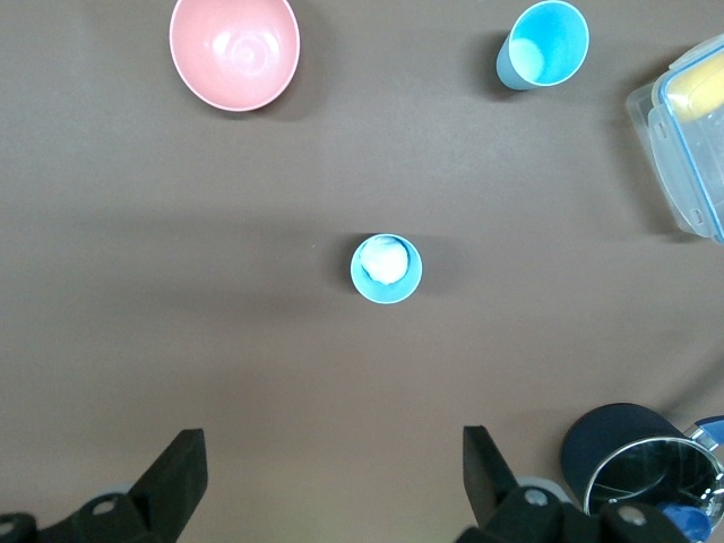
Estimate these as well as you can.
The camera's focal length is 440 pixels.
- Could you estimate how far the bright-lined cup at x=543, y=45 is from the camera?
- 47.7 centimetres
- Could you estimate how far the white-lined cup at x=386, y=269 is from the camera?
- 52.9 centimetres
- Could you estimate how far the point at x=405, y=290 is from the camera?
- 49.9 centimetres
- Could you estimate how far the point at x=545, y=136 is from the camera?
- 51.1 centimetres
